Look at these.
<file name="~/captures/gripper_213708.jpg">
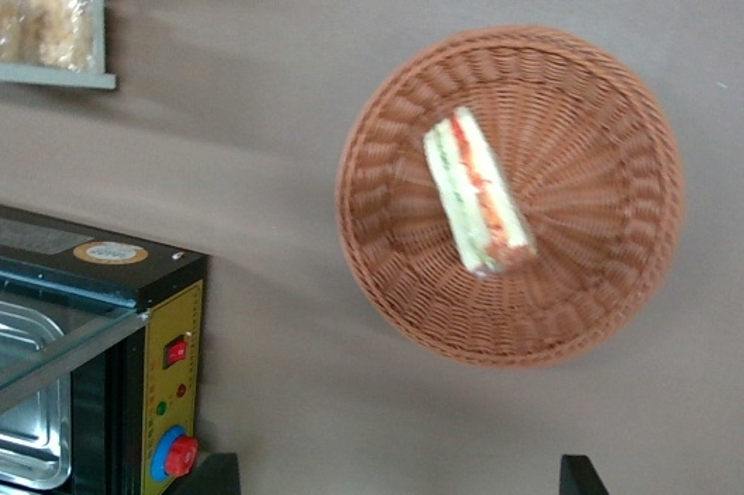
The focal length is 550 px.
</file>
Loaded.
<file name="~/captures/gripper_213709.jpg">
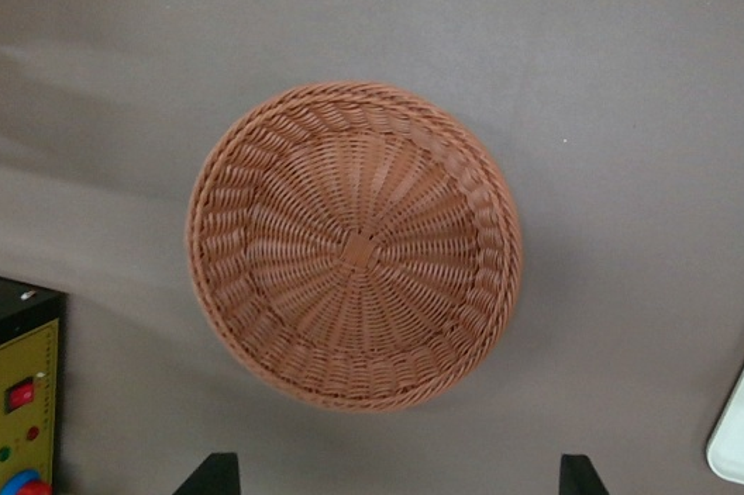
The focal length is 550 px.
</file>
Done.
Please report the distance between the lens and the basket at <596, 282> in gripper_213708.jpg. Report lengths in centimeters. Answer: 51
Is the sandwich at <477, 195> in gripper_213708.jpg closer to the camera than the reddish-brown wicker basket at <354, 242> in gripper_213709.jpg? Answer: yes
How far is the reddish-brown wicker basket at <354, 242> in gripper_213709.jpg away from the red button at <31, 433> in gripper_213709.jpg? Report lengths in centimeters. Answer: 38
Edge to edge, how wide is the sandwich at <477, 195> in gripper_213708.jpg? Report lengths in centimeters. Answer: 5
